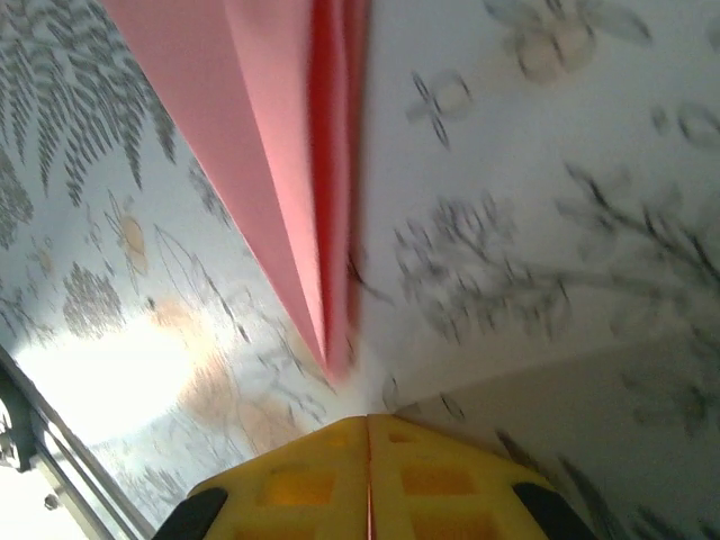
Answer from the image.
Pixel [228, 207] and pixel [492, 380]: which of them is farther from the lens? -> Pixel [228, 207]
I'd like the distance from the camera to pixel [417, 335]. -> 3.1 inches
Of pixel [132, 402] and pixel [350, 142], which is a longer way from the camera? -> Pixel [132, 402]
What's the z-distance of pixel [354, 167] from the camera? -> 3.0 inches
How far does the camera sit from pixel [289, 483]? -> 2.8 inches
